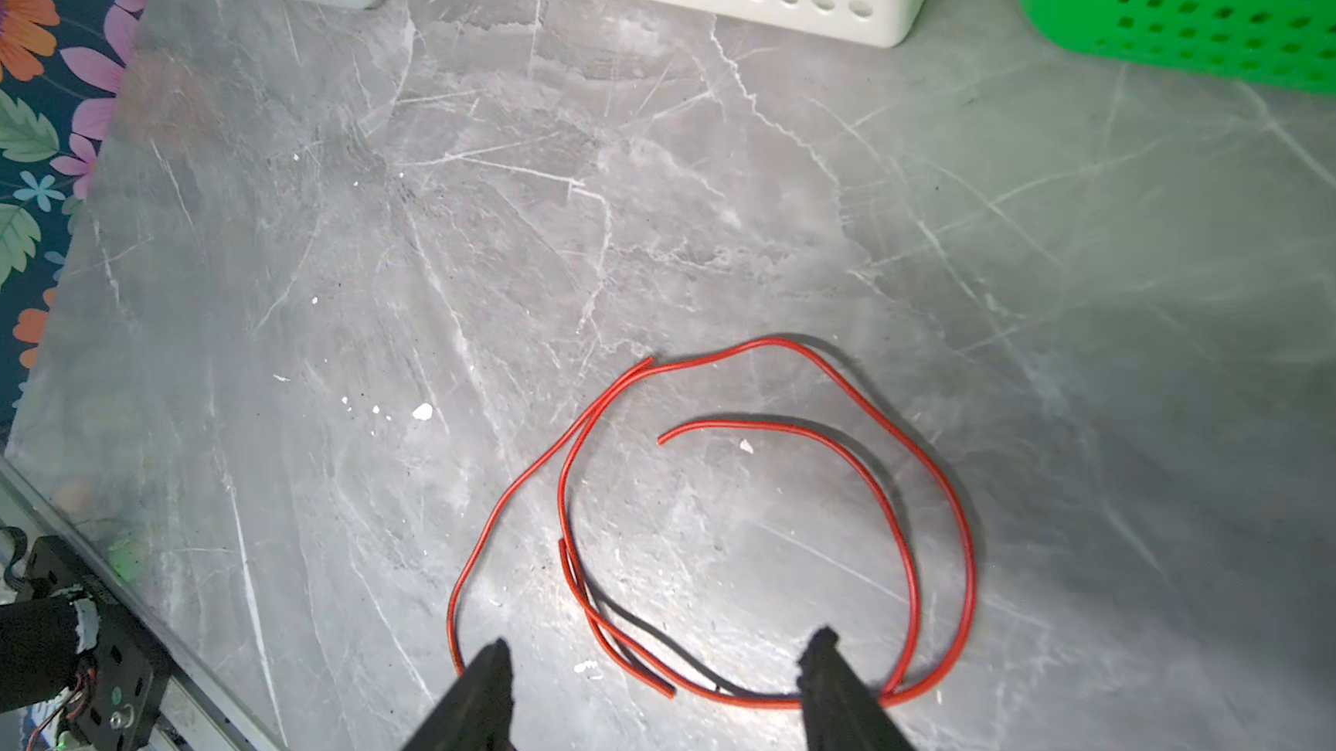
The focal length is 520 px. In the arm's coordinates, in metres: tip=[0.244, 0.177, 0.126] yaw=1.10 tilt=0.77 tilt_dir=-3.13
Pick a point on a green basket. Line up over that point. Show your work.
Green basket: at (1233, 0)
Spot straight below the gripper: (769, 578)
Offset right in the picture ~ 0.130 m
Offset up in the picture ~ 0.144 m
Picture right, in the arm's axes = (cos(yaw), sin(yaw)) = (cos(1.10), sin(1.10)) = (0.454, 0.891)
Picture up, in the arm's axes = (-sin(yaw), cos(yaw)) = (-0.891, 0.454)
Move = offset right * picture right + offset up * picture up = 0.130 * (0.454, 0.891) + 0.144 * (-0.891, 0.454) = (-0.069, 0.181) m
Target = tip + move = (0.244, 0.177) + (-0.069, 0.181) = (0.175, 0.358) m
Length of the move = sqrt((-0.069)**2 + 0.181**2) = 0.194 m
Lined up already (within 0.02 m)? 0.194 >= 0.02, so no
